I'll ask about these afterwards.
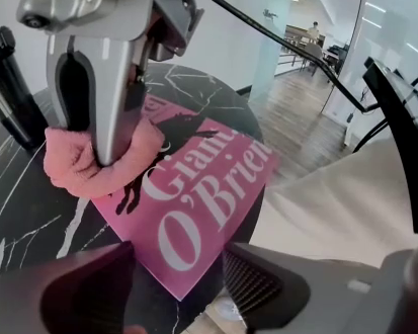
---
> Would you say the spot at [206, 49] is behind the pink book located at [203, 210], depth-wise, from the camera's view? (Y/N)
Y
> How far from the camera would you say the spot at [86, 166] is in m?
0.102 m
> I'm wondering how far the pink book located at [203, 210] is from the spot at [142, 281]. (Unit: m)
0.076 m
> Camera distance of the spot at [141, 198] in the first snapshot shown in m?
0.110 m
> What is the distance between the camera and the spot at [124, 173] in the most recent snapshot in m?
0.111 m
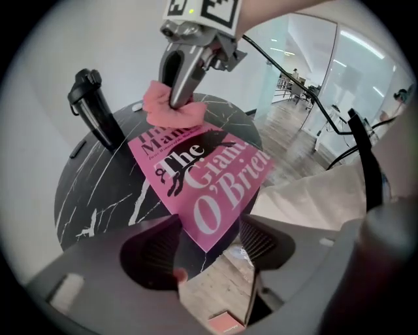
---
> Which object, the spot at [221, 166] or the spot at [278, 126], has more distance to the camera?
The spot at [278, 126]
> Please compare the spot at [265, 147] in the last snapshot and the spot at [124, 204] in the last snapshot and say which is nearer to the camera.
The spot at [124, 204] in the last snapshot
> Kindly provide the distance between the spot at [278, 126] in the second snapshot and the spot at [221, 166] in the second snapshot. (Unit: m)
1.948 m
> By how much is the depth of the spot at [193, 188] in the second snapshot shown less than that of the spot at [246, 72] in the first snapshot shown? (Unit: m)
1.276 m
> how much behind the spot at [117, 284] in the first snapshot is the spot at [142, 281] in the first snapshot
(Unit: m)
0.051 m
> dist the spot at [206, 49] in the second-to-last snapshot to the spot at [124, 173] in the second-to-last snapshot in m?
1.203 m
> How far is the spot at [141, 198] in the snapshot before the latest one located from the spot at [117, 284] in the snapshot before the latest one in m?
0.072 m
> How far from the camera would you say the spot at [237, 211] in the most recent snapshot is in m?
0.101 m
